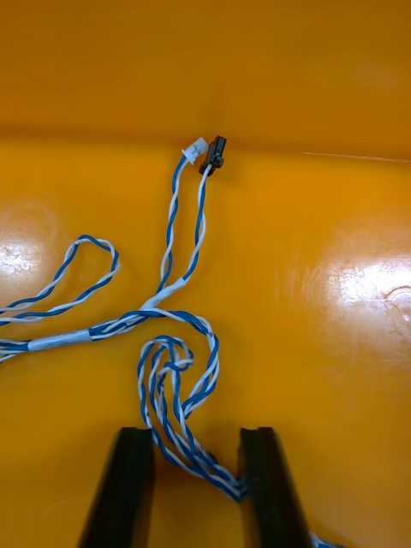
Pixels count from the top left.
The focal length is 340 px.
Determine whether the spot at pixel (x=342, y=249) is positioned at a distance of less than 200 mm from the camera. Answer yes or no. yes
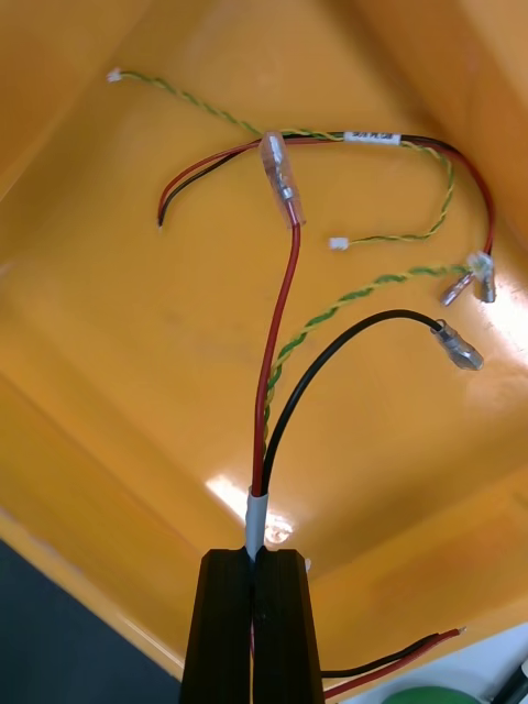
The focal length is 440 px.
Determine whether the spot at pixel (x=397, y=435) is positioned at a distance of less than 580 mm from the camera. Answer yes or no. yes
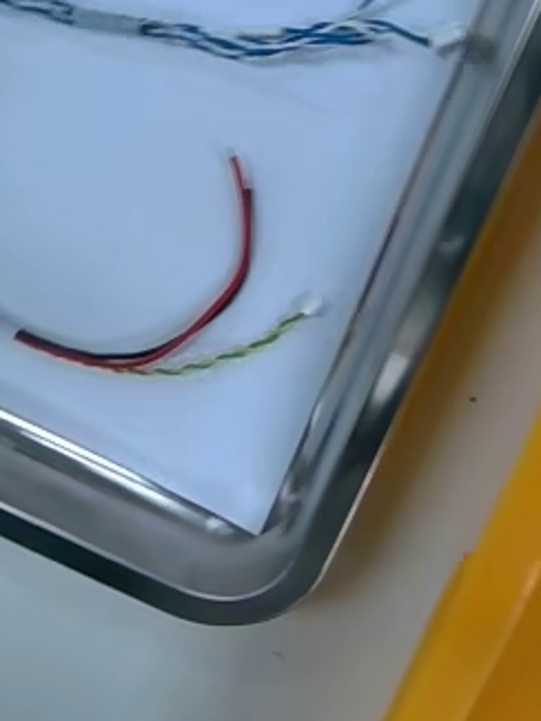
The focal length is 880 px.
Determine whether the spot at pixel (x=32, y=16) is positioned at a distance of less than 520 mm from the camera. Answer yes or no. yes
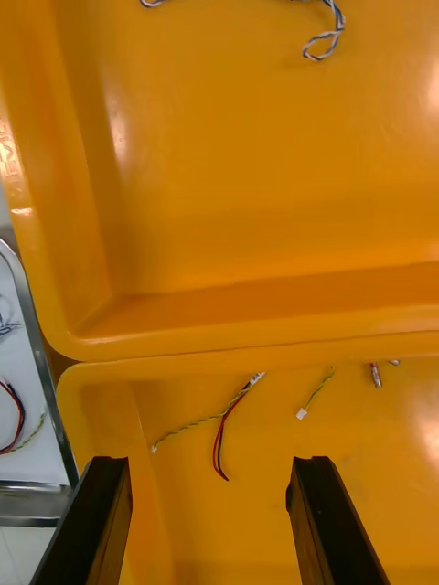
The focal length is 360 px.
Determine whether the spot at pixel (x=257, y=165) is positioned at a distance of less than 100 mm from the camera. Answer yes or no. no
